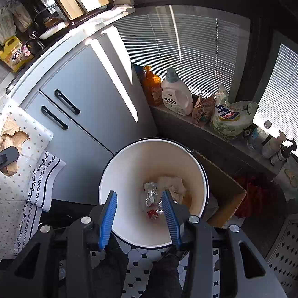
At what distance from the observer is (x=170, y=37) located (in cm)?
41.5

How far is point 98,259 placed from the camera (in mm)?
771

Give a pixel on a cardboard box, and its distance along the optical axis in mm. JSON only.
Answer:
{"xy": [227, 190], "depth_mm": 533}

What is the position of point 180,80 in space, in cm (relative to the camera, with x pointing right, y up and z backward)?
(13.6, 28.9, -53.8)

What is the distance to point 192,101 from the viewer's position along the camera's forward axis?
1.980 ft

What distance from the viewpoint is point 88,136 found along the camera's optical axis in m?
0.496

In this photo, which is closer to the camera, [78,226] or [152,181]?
[78,226]

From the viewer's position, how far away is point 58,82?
0.300 meters

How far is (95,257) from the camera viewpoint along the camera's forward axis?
0.779 m

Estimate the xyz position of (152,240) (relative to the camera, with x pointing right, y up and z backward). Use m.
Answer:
(0.013, -0.204, -0.270)

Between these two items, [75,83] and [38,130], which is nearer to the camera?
[38,130]

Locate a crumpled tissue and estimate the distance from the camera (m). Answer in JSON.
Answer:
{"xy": [173, 183], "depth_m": 0.443}

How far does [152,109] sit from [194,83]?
282 mm

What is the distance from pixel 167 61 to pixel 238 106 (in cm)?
34.9

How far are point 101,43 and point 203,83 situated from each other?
17.03 inches

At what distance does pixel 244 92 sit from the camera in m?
0.423

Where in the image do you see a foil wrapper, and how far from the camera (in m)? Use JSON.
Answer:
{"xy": [151, 191], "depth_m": 0.455}

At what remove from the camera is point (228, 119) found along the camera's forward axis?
475mm

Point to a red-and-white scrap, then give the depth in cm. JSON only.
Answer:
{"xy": [153, 213], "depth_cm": 45.1}

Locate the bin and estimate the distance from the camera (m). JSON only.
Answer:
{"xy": [124, 174], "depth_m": 0.366}

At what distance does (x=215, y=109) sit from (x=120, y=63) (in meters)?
0.407

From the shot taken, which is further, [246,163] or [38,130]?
[246,163]
